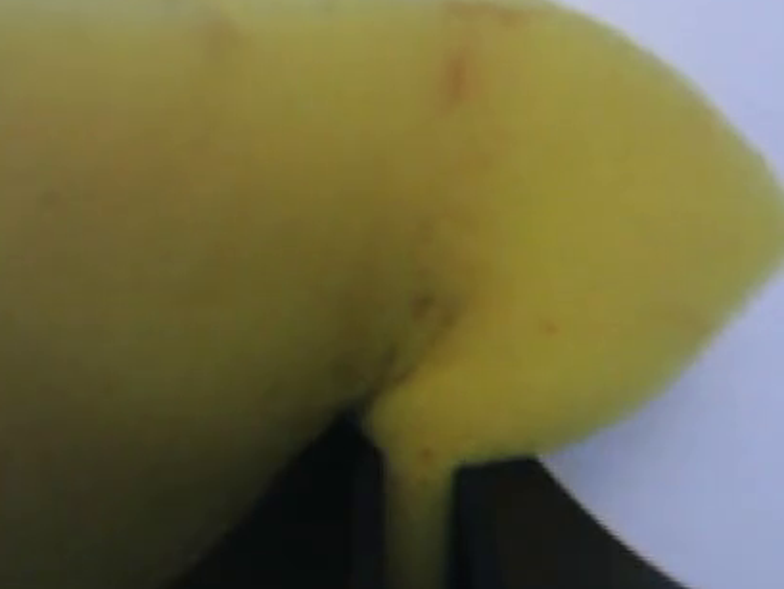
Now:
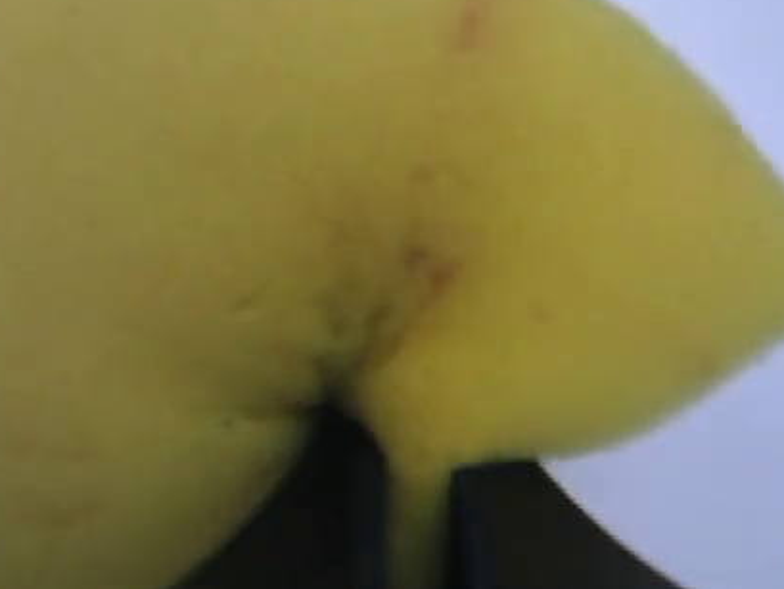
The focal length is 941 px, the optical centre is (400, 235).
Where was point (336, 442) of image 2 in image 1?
on the gripper
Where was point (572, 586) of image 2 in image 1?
on the gripper
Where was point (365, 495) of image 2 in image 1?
on the gripper
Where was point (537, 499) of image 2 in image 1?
on the gripper
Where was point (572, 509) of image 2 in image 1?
on the gripper
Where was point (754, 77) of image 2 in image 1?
out of view
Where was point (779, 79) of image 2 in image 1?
out of view
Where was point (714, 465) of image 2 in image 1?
out of view
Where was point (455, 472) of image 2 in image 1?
on the gripper
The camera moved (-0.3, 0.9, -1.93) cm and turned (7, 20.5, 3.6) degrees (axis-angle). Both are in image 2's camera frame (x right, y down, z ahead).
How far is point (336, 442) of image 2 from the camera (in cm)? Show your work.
Match in image 1: it moves with the camera, so can't triangulate
Depth by eye ~ 9.7 cm
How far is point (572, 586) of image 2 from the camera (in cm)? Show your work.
Match in image 1: it moves with the camera, so can't triangulate
Depth by eye ~ 7.0 cm
